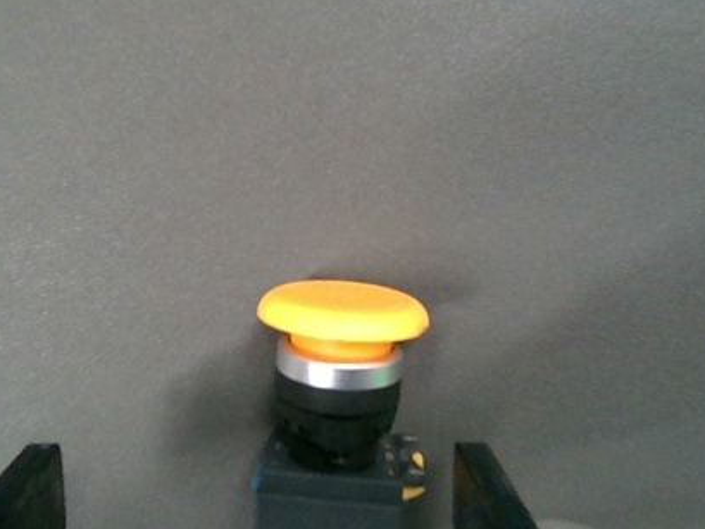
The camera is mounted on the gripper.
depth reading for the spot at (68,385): 178 mm
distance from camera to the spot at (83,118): 171 mm
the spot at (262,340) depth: 178 mm
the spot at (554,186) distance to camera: 175 mm
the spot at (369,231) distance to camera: 175 mm
